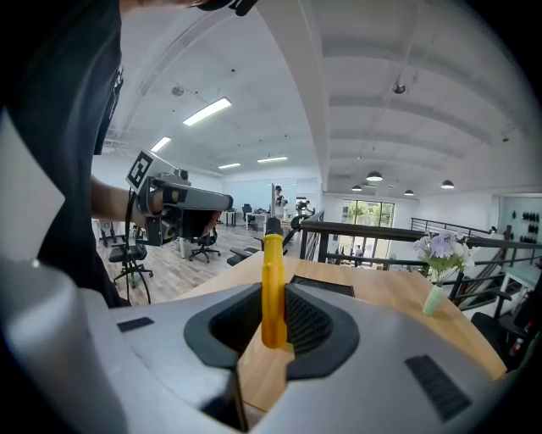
For this image, determine the depth of pixel (381, 136).
[A] 66.0 inches
[B] 115.7 inches
[B]
What's the depth of pixel (353, 225) in this frame?
[A] 31.9 inches
[B] 50.1 inches
[A]
Say the depth of pixel (207, 275).
[A] 22.2 inches
[B] 131.5 inches
[C] 40.1 inches
[D] 72.7 inches
[D]
Tell me how far into the scene pixel (389, 221) sits, measured from the camera.
[A] 348.3 inches
[B] 212.2 inches
[C] 571.8 inches
[D] 129.2 inches
[B]
Find the distance between pixel (361, 226) and the camera.
[A] 46.5 inches
[B] 31.1 inches
[C] 69.5 inches
[B]
